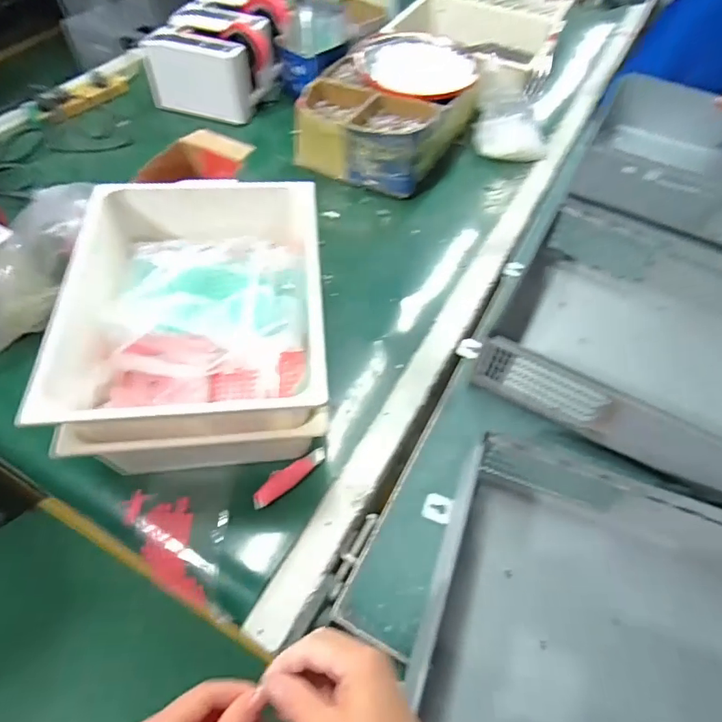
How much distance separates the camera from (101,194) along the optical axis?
0.633 m

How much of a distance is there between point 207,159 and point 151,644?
3.965 ft

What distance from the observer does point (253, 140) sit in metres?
1.075

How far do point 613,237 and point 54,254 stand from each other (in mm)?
857

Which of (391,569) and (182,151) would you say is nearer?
(391,569)

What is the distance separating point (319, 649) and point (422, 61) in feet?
3.516

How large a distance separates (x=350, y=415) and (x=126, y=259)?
37.5cm

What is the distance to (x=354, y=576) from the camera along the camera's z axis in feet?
1.803

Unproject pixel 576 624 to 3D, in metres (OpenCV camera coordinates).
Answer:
(0.234, 0.286, 0.527)

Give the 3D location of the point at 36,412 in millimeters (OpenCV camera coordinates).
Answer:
(-306, 48, 458)

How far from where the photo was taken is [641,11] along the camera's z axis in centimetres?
143.5

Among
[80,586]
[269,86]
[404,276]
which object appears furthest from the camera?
[80,586]

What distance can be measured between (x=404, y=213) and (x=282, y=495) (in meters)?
0.600

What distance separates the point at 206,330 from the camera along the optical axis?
0.609m

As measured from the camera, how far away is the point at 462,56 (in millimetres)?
1017

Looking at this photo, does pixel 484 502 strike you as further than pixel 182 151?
No

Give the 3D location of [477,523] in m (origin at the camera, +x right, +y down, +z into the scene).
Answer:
(0.137, 0.191, 0.571)

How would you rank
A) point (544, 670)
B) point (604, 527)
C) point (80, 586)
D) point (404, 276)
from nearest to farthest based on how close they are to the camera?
point (544, 670), point (604, 527), point (404, 276), point (80, 586)

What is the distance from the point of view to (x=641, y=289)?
79.8 cm

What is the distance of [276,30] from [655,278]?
0.944 metres

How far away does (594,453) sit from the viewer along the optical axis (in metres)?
0.643

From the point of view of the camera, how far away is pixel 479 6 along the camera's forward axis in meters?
1.425
